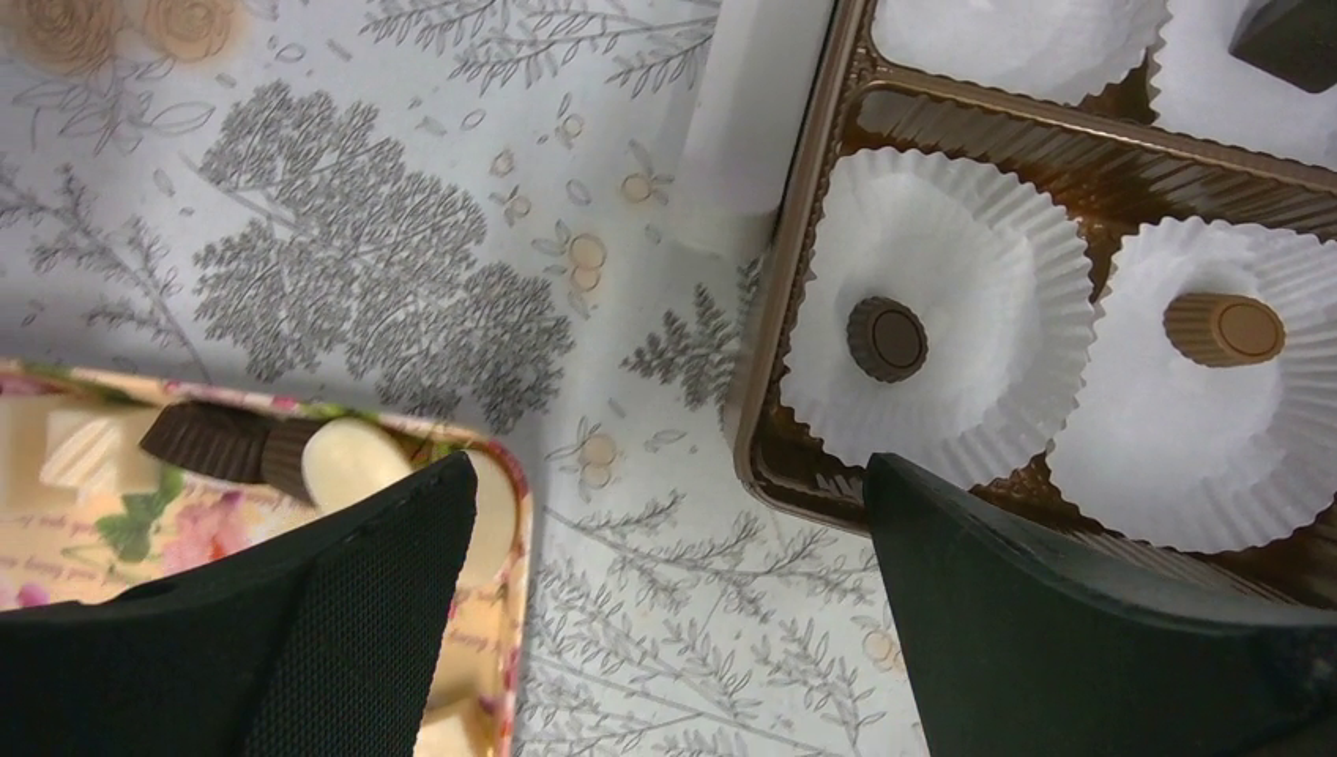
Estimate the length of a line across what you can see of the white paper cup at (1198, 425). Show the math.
Physical size: about 9.0 cm
Edge pixels: (1183, 549), (1224, 222)
Size in the image = sqrt((1224 - 1183)^2 + (549 - 222)^2) = 330 px
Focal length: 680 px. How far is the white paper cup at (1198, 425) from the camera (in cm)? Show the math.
Distance = focal length * physical size / size in the image = 680 * 9.0 / 330 = 18.5 cm
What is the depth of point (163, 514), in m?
0.214
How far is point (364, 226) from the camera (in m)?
0.207
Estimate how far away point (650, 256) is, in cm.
20.4
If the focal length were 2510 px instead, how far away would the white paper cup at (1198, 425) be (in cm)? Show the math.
Distance = focal length * physical size / size in the image = 2510 * 9.0 / 330 = 68.5 cm
